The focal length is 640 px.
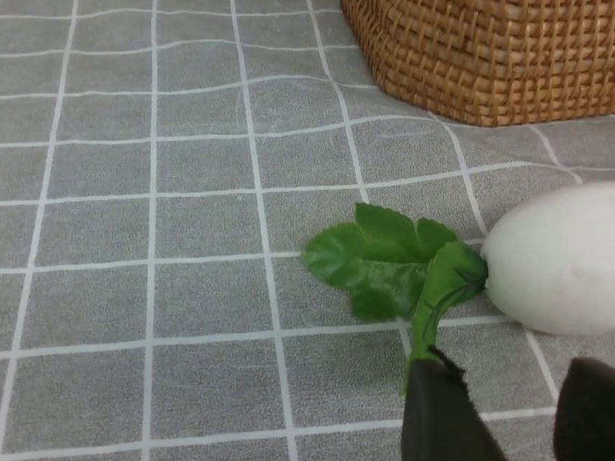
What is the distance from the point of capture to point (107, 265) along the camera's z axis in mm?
261

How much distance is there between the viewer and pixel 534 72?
327mm

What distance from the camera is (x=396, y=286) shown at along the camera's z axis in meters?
0.246

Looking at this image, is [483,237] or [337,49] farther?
[337,49]

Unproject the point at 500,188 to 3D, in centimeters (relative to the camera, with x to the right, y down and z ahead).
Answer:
(9.1, -1.9, 30.9)

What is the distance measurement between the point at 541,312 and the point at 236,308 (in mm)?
112

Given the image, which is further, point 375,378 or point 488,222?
point 488,222

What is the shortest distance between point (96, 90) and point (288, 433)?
225 millimetres

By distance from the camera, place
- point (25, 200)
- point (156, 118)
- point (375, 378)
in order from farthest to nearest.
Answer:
point (156, 118) > point (25, 200) > point (375, 378)

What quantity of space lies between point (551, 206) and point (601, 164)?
11.5cm

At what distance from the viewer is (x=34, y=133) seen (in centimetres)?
31.7

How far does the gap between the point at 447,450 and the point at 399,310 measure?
169mm

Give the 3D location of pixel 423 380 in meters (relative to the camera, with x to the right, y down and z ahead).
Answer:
(0.018, 0.024, 0.103)

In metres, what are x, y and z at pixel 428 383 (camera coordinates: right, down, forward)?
(0.019, 0.024, 0.102)

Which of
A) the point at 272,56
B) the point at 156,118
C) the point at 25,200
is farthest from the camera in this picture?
the point at 272,56

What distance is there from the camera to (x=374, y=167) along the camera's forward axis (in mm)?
316

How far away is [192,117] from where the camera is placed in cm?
33.5

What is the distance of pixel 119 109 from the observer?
336mm

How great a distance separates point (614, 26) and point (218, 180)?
20.1 cm

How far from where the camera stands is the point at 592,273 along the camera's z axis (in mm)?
221

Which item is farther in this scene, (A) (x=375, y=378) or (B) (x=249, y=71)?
(B) (x=249, y=71)

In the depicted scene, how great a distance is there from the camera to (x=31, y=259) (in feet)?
0.855
